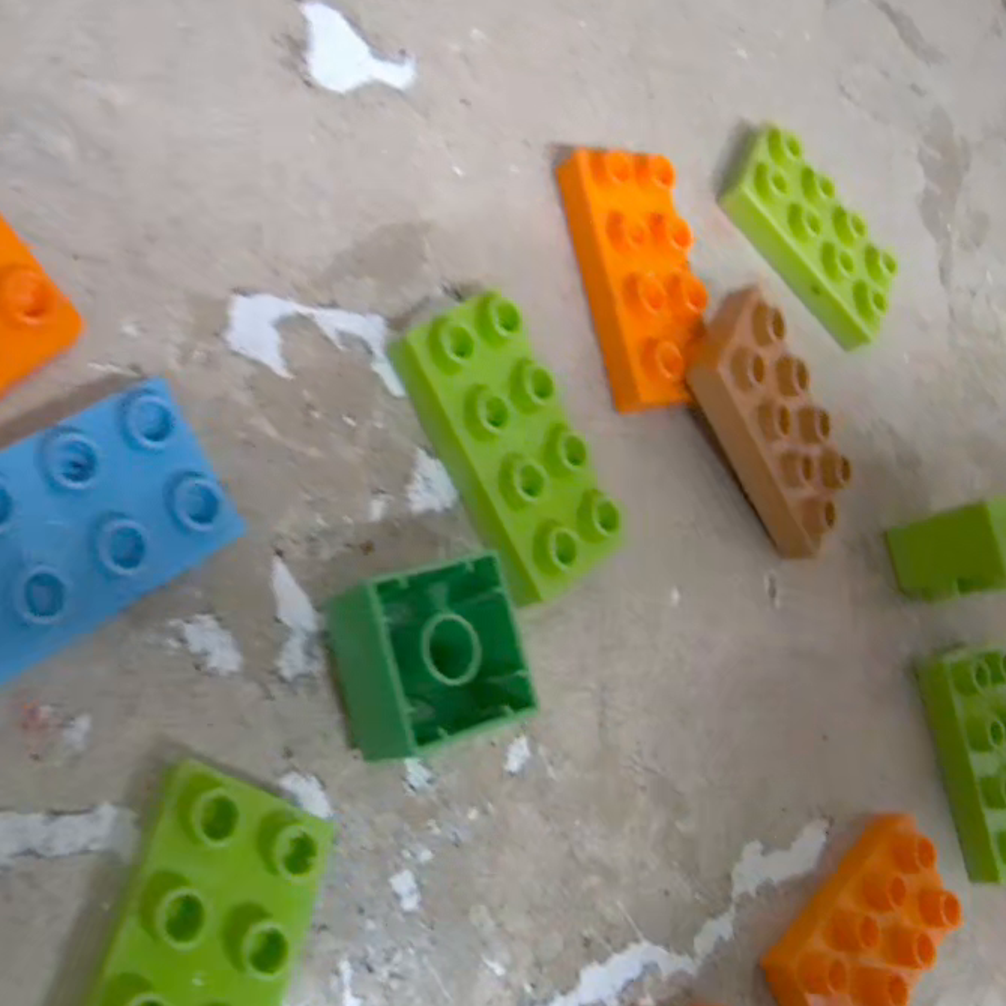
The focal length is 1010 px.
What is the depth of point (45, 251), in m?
0.19
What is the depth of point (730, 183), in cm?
30.2
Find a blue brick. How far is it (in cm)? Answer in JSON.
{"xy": [35, 548], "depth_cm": 16.8}
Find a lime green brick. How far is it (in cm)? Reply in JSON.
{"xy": [180, 991], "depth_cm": 16.6}
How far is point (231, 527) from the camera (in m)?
0.19
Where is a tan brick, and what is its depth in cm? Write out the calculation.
Pixel: (772, 421)
Edge pixels: (715, 310), (824, 542)
Size in the image = √((824 − 715)² + (542 − 310)²) = 256 px
Actual size ≈ 6.5 cm
Depth = focal length × actual size ÷ size in the image = 1010 × 6.5 ÷ 256 = 25.6 cm
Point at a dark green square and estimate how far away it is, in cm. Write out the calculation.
Pixel: (431, 656)
Edge pixels: (336, 683), (519, 635)
Size in the image = √((519 − 336)² + (683 − 635)²) = 189 px
Actual size ≈ 3.8 cm
Depth = focal length × actual size ÷ size in the image = 1010 × 3.8 ÷ 189 = 20.3 cm
